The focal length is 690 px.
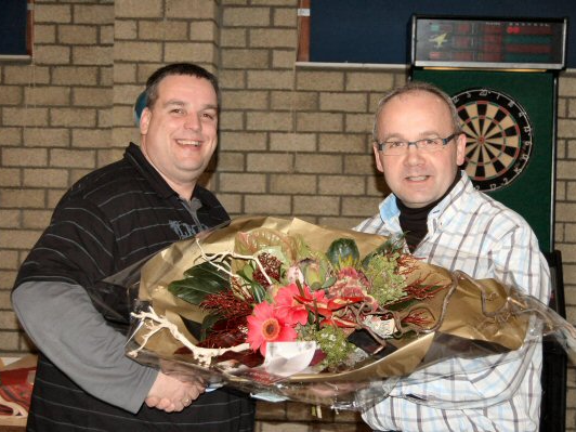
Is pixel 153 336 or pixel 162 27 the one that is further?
pixel 162 27

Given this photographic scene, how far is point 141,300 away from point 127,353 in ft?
0.37

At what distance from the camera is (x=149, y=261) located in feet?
4.96

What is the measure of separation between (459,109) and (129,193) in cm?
220

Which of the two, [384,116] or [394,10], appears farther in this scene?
[394,10]

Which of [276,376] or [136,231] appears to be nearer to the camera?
[276,376]

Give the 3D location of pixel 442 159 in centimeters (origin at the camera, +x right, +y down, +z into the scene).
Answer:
(41, -15, 185)

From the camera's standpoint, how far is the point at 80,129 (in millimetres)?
4194

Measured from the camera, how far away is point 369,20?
4.13 meters

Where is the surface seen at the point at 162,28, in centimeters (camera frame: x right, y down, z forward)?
(-67, -101, 374)

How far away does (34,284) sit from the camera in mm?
1680

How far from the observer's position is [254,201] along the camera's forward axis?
413 centimetres

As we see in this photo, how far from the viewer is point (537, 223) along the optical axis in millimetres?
3576

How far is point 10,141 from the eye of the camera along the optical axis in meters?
4.22

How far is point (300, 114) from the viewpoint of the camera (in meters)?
4.10

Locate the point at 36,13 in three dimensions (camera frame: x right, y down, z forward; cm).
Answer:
(-150, -120, 415)

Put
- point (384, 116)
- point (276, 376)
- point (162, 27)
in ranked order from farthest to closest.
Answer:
point (162, 27), point (384, 116), point (276, 376)

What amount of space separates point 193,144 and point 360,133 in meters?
2.08

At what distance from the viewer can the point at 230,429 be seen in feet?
6.51

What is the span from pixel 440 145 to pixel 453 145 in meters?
0.05

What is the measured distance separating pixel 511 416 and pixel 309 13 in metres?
3.03

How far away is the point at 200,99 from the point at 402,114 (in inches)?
26.0

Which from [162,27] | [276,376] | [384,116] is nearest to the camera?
[276,376]
